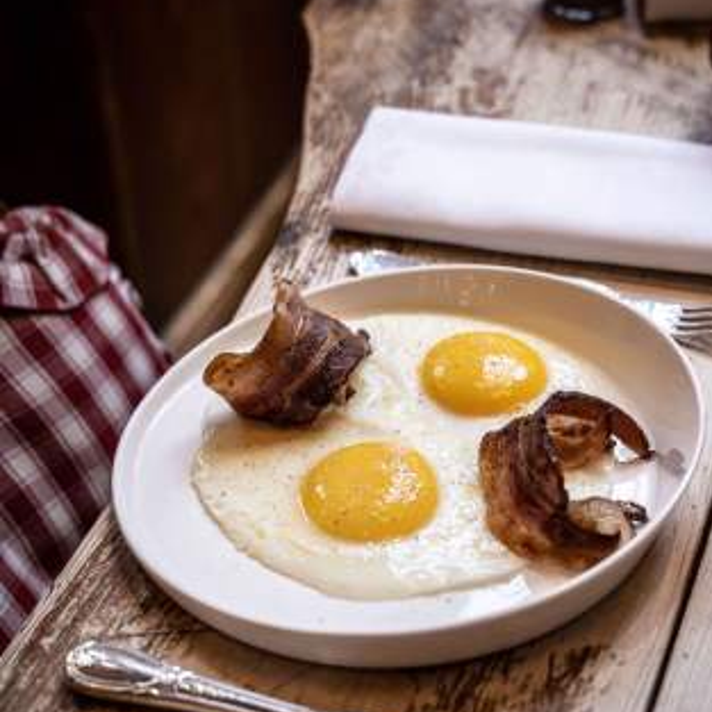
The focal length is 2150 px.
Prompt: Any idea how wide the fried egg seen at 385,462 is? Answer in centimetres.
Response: 14.1 centimetres.

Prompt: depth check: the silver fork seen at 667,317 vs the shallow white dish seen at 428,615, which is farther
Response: The silver fork.

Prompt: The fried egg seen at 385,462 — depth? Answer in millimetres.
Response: 797 millimetres.

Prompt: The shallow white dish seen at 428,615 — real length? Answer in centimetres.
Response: 21.5 centimetres.

